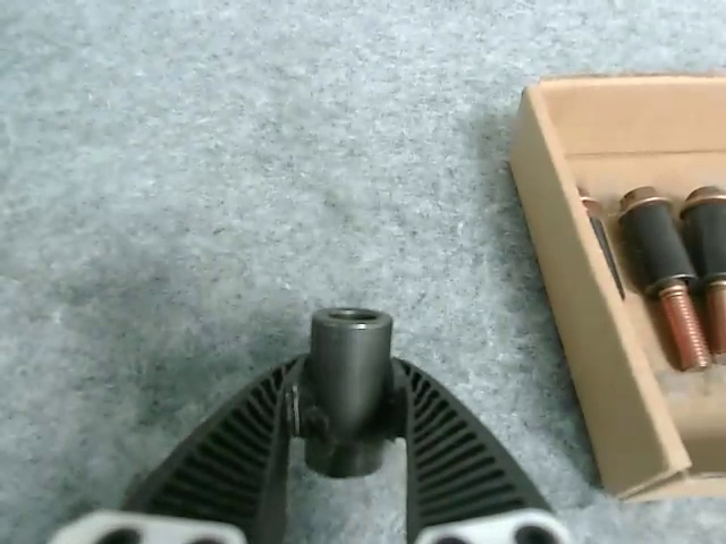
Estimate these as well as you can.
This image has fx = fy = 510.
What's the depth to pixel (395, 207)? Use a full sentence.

Pixel (395, 207) sits 220 millimetres from the camera.

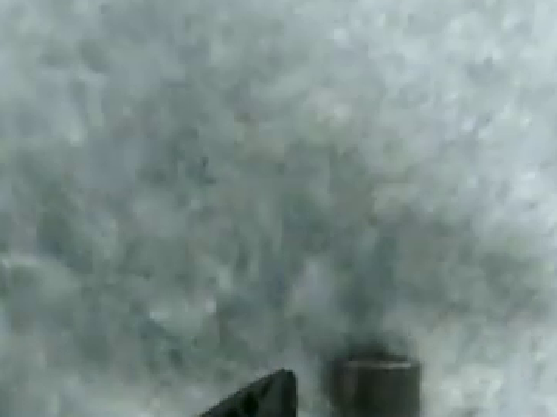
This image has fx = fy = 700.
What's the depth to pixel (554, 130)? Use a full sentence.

Pixel (554, 130) sits 150 millimetres from the camera.

